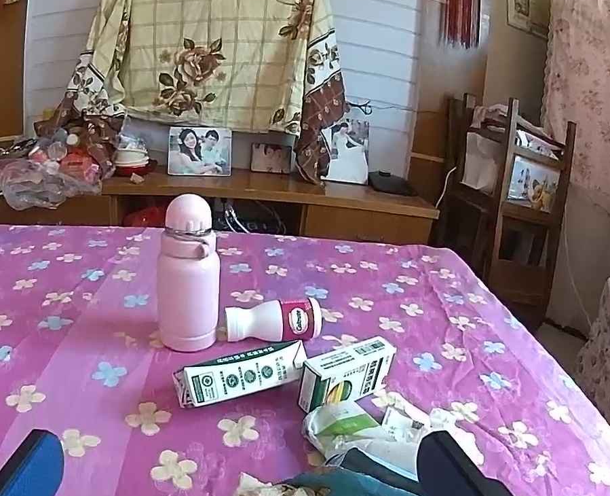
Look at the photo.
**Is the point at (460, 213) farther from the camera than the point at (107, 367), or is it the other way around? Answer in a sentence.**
The point at (460, 213) is the more distant one.

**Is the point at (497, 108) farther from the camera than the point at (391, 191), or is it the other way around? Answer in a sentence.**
The point at (391, 191) is the more distant one.

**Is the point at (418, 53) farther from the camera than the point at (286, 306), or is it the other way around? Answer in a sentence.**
The point at (418, 53) is the more distant one.

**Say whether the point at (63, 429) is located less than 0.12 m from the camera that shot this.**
Nope

